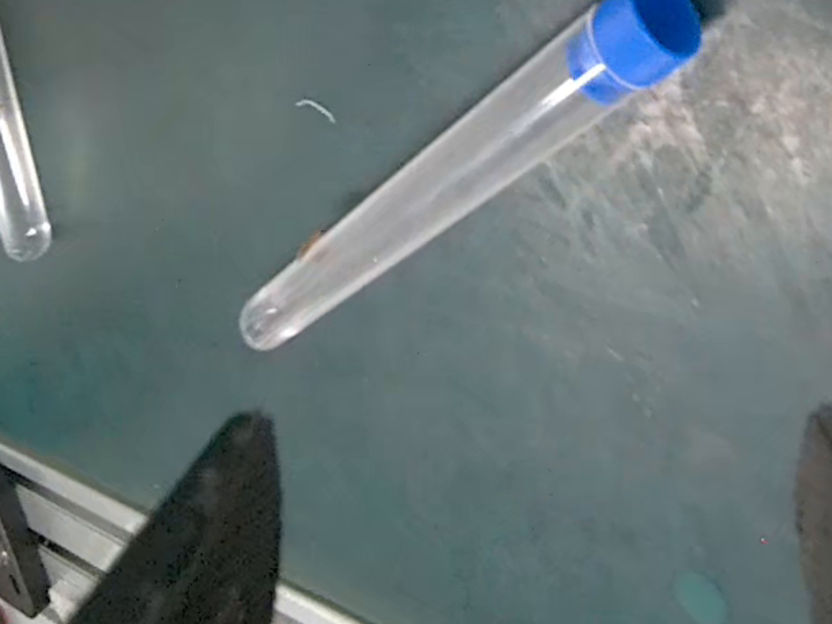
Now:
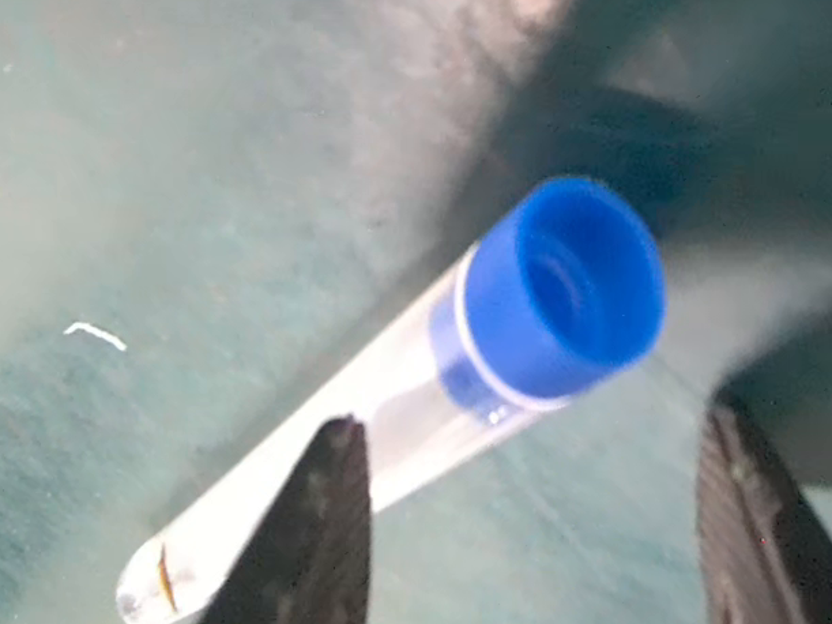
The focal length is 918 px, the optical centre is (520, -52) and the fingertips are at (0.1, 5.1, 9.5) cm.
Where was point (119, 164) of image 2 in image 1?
out of view
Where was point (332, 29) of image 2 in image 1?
out of view
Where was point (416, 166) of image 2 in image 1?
out of view
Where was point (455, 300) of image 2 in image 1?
[586, 34]
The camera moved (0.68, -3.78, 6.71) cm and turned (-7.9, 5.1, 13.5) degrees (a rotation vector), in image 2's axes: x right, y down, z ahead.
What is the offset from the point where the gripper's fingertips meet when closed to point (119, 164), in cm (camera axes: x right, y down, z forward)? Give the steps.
Match in image 1: out of view, so can't triangulate
Estimated depth ≈ 11.7 cm
Right of the camera ≈ -5.1 cm
Down from the camera ≈ 2.6 cm
From the fingertips = (right, down, depth) - fingertips = (-5.1, 2.6, 11.7) - (0.1, 5.1, 9.5) = (-5.2, -2.5, 2.2) cm
Between the fingers? no
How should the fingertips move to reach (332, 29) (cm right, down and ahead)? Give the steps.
Match in image 1: out of view, so can't triangulate
Estimated depth ≈ 8.9 cm
Right of the camera = (x - centre x) × depth / focal length = (332 - 520) × 8.9 / 918 = -1.8 cm
Down from the camera = (y - centre y) × depth / focal length = (29 - (-52)) × 8.9 / 918 = 0.8 cm
From the fingertips = (right, down, depth) - fingertips = (-1.8, 0.8, 8.9) - (0.1, 5.1, 9.5) = (-1.9, -4.3, -0.6) cm
Between the fingers? no
